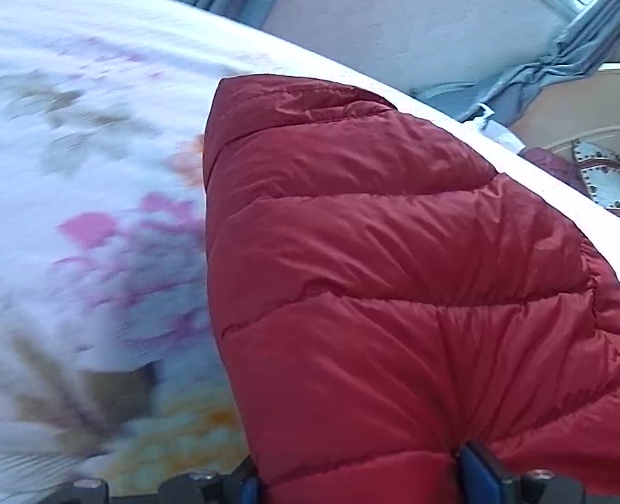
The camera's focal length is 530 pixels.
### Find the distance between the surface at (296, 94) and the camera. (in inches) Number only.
8.3

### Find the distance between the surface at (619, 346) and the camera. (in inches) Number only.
6.8

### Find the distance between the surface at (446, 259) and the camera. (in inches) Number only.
6.3

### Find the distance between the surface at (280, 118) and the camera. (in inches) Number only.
7.8

